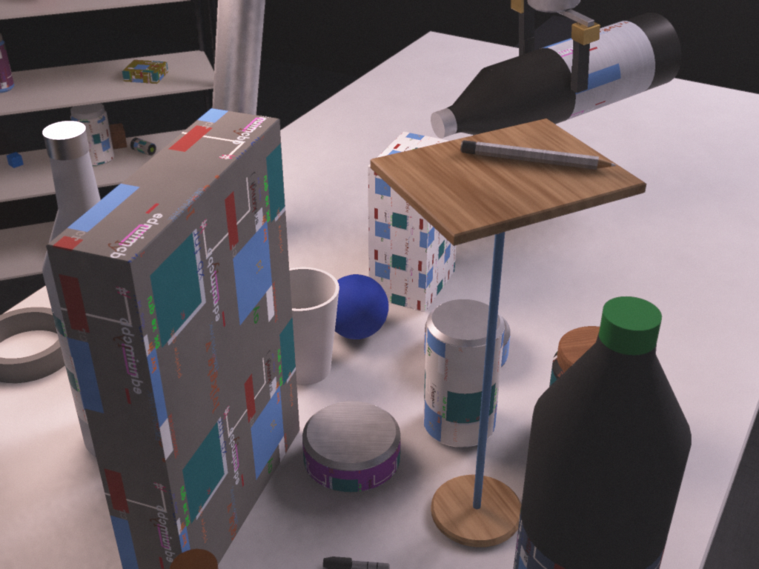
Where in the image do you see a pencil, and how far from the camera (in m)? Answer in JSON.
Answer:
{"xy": [534, 155], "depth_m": 0.604}

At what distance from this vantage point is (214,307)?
642 mm

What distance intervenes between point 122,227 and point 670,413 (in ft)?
1.08

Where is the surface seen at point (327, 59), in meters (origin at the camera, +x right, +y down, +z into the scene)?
(-0.191, -0.822, 3.442)

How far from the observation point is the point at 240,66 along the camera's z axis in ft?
3.22

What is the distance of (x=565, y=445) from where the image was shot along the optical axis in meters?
0.51

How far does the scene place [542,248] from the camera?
1118 mm

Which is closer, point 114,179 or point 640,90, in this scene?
point 640,90

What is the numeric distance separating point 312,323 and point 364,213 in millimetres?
348

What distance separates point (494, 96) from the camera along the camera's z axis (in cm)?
103.2

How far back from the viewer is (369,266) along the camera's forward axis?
39.80 inches

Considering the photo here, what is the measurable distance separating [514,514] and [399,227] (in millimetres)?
328

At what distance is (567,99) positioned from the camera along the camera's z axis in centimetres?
105.9

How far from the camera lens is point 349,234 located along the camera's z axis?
3.754 feet

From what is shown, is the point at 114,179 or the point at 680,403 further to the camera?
the point at 114,179

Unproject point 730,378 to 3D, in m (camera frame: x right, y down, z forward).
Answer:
(0.344, 0.093, 0.922)

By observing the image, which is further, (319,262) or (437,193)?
(319,262)

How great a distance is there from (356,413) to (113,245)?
34.4 centimetres
